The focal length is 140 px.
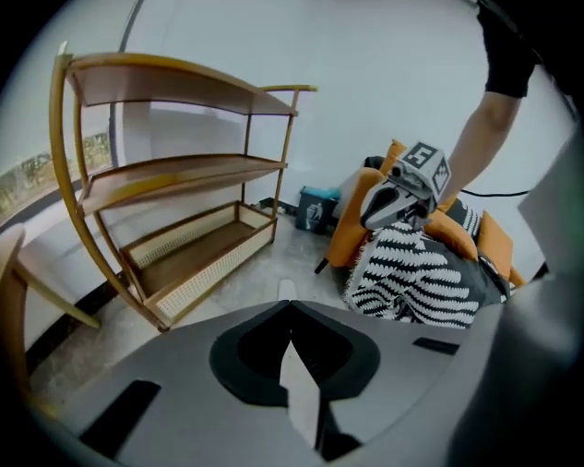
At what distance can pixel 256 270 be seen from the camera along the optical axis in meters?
0.635

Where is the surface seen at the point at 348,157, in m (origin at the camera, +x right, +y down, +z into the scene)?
(0.407, -0.549, 0.891)

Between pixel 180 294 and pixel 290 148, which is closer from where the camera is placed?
pixel 180 294

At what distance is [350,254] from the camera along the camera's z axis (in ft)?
1.741

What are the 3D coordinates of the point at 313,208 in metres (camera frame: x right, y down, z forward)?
(0.144, -0.172, 0.926)

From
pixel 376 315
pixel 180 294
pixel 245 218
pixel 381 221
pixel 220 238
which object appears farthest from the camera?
pixel 245 218

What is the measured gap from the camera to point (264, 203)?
3.603 feet

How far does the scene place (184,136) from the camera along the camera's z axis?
0.378 m

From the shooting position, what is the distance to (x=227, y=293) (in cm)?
50.3

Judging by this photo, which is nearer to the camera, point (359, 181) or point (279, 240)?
point (359, 181)

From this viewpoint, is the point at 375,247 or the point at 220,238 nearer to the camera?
the point at 375,247

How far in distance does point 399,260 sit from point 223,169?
59.1 cm

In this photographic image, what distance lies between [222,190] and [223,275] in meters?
0.460

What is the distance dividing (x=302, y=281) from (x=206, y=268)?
423 millimetres

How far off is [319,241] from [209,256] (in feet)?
2.247

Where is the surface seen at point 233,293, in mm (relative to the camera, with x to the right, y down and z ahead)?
(-232, 243, 509)

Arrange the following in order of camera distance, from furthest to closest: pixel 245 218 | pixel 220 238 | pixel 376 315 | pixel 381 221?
pixel 245 218 → pixel 220 238 → pixel 376 315 → pixel 381 221

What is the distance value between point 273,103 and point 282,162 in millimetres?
230

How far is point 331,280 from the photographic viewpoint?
687mm

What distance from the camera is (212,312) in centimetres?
42.4

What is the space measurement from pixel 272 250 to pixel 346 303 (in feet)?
1.541

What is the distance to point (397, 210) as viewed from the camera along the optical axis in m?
0.196

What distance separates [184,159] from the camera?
1.331ft
